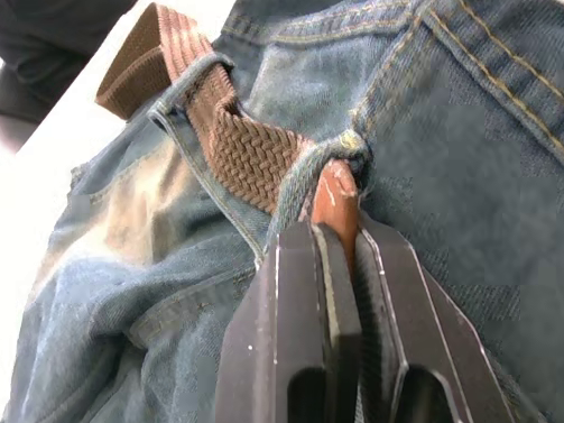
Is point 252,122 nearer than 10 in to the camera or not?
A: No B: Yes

B

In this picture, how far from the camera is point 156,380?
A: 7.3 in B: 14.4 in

A

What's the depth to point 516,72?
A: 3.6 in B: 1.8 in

A

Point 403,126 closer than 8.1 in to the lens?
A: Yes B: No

A

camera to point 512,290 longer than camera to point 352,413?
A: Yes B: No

A

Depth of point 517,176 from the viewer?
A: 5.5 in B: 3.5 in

B

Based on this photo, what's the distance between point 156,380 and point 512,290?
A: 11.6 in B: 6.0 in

B

